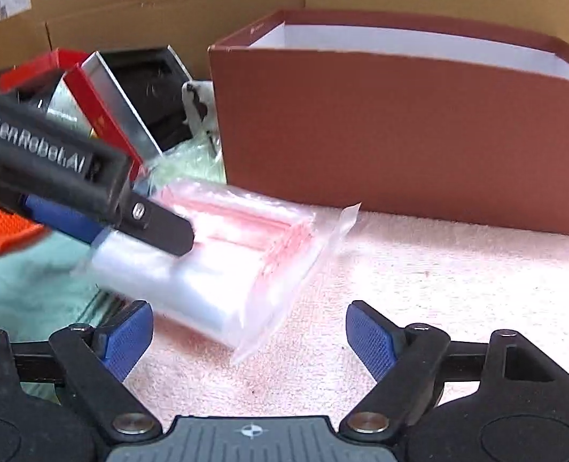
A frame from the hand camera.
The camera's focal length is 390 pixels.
Say the depth of the surface at [367, 40]. I need it in inches. No need to be exact. Leave out the unit. -> 13
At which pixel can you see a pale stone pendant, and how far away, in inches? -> Not found
